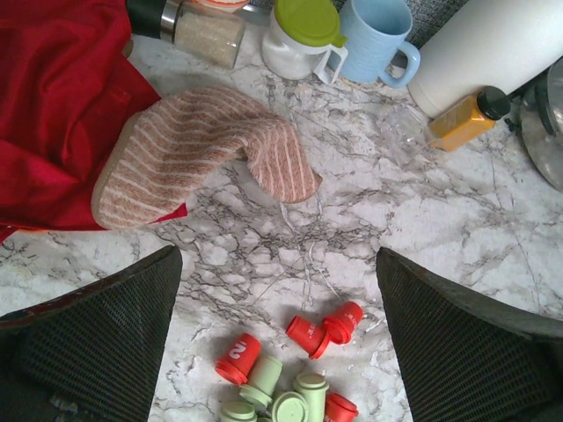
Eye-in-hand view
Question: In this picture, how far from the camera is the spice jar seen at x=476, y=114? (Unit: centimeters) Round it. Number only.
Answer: 45

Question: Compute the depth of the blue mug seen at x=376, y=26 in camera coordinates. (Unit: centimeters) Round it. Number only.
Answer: 47

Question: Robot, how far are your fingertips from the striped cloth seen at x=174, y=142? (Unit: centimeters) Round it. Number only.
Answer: 24

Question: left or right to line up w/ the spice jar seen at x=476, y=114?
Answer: right

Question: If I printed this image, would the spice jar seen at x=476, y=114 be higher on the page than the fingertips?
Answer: yes

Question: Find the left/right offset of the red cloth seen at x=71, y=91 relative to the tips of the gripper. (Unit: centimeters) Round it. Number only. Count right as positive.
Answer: -19

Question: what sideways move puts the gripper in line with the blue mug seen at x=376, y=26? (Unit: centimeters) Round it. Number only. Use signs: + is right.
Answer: +14

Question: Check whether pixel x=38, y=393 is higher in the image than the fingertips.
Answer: no

